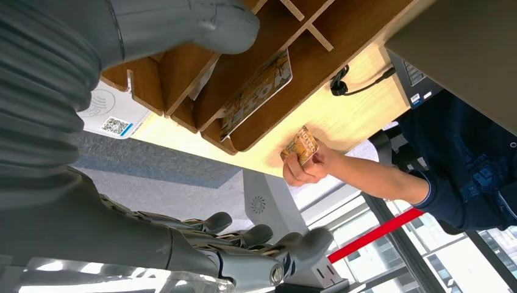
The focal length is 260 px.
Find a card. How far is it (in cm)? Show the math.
Location: (302, 144)
Opposite edges: (291, 140), (310, 157)
Apparent size = √((310 - 291)² + (157 - 140)²) = 25 px
True size ≈ 4.6 cm
Distance from the camera = focal length × true size / apparent size = 260 × 4.6 / 25 = 47.8 cm
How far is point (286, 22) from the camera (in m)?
0.145
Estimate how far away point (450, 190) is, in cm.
60.3
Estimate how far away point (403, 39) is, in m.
0.304
